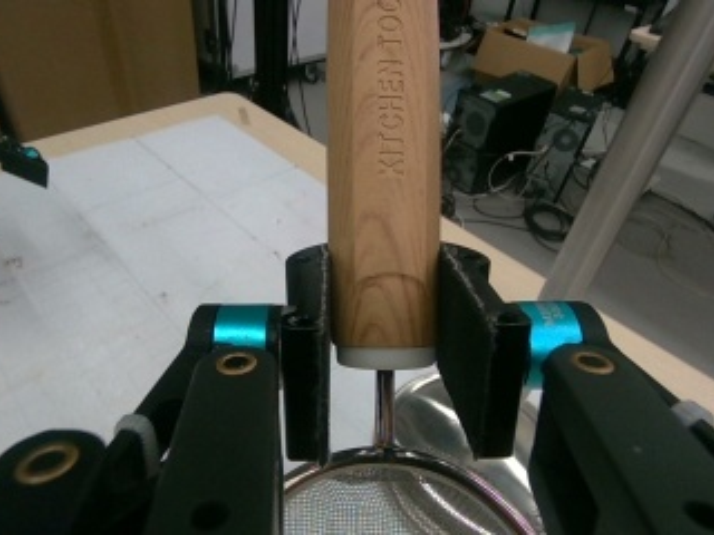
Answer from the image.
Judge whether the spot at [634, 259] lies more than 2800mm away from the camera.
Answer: no
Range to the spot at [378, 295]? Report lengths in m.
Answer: Roughly 0.095m.
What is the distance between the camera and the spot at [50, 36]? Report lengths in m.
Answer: 1.451m, roughly.
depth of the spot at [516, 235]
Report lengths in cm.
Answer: About 165.4cm.
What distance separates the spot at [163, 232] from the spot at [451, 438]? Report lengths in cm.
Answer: Straight line: 35.1cm.
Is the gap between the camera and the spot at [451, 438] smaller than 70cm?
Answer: yes
